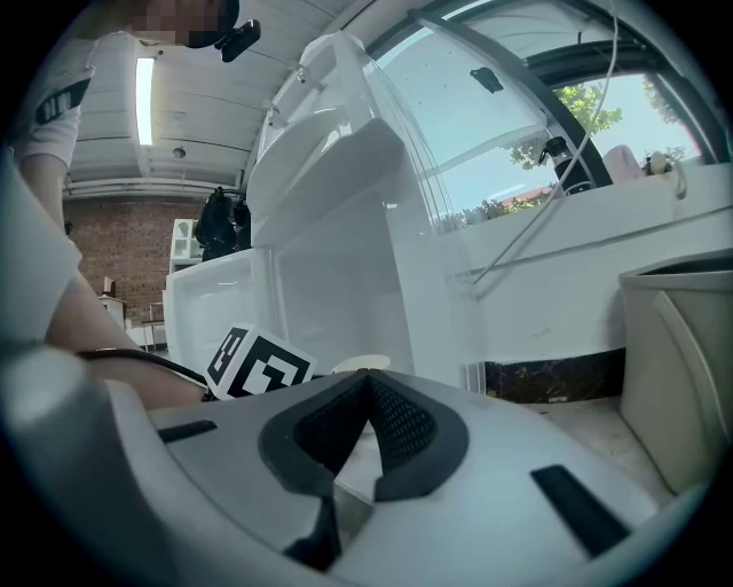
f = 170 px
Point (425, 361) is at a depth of 137 millimetres.
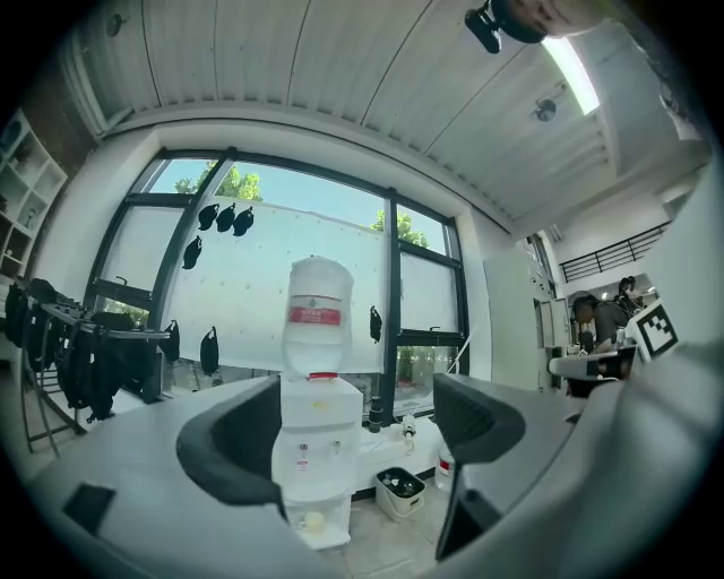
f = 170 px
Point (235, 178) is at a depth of 1250 millimetres.
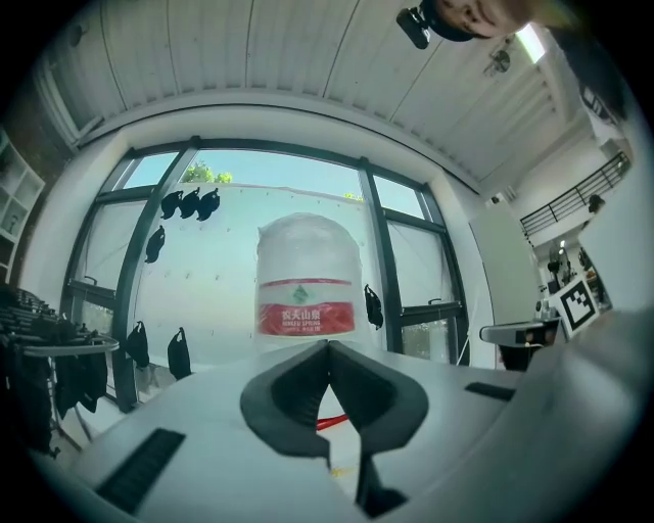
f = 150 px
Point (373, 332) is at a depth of 914 millimetres.
